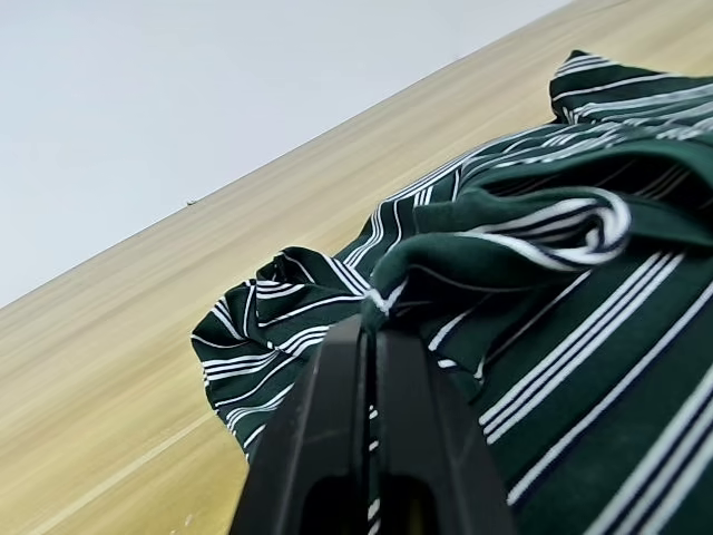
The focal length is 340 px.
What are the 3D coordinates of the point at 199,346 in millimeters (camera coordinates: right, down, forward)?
(-98, 34, 202)

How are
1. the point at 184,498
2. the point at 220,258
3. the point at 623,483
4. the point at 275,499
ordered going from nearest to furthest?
1. the point at 275,499
2. the point at 623,483
3. the point at 184,498
4. the point at 220,258

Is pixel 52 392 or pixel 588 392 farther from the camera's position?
pixel 52 392

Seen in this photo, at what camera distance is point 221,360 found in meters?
0.18

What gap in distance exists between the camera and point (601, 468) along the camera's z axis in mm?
84

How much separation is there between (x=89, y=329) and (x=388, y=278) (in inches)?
14.56

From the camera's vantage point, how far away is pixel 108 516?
0.504ft

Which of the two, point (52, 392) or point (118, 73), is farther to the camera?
point (118, 73)

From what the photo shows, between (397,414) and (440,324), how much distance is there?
55 mm

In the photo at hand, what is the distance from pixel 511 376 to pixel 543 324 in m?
0.02

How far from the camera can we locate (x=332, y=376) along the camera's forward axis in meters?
0.07

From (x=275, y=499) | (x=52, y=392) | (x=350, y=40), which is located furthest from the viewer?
(x=350, y=40)

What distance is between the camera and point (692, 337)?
98 millimetres

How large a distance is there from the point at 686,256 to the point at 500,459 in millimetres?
93

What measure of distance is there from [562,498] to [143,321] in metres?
0.34

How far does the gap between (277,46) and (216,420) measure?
691 millimetres

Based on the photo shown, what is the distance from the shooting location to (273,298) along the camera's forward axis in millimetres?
193

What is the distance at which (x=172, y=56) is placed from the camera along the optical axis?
56.5 cm

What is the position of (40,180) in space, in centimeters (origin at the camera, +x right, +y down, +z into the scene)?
(-53.7, -18.1, 55.4)

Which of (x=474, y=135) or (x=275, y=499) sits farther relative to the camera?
(x=474, y=135)

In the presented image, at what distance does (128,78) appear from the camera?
1.815 feet

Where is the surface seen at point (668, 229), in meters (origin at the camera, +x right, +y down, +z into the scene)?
(0.104, -0.021, 0.115)

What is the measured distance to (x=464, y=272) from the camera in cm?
10.0
